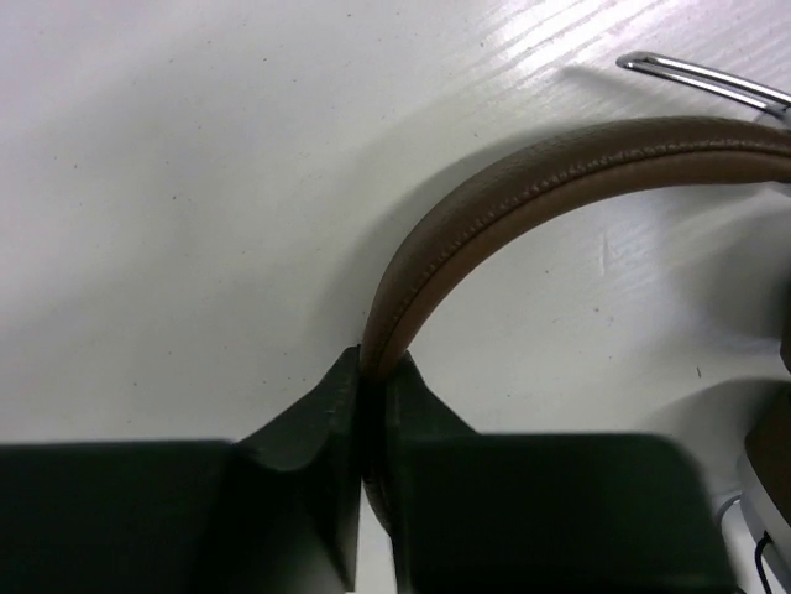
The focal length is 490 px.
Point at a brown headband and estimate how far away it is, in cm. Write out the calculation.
Pixel: (544, 186)
Endpoints: (374, 300), (745, 121)
Apparent size = √((745 − 374)² + (300 − 121)²) = 412 px
Real size ≈ 9.2 cm
Depth = focal length × real size / apparent size = 490 × 9.2 / 412 = 10.9 cm
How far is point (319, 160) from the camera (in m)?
0.126
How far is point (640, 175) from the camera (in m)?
0.101
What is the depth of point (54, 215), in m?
0.133
